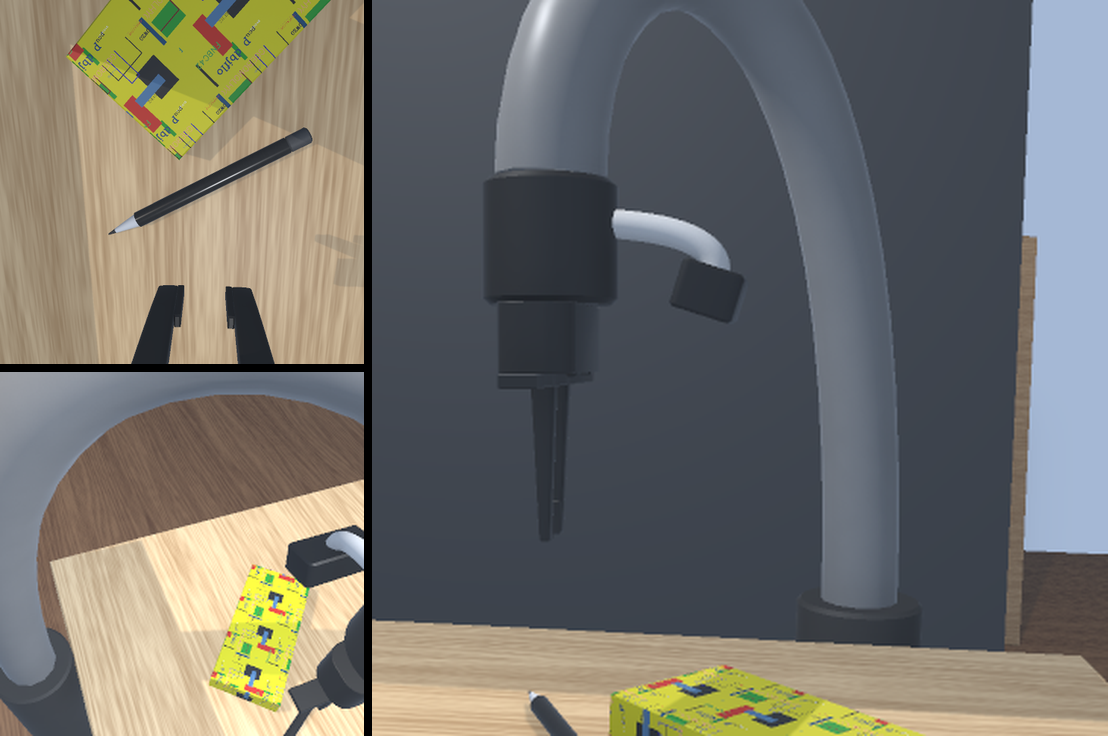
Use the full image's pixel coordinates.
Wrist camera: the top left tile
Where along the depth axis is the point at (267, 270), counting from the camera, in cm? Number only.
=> 23.0
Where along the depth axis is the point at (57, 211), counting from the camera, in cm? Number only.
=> 22.8
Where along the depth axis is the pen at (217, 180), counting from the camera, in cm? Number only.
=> 20.5
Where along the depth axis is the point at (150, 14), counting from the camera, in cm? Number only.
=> 17.2
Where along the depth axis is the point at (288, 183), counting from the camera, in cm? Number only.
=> 21.3
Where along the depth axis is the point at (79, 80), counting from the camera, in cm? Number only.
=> 20.5
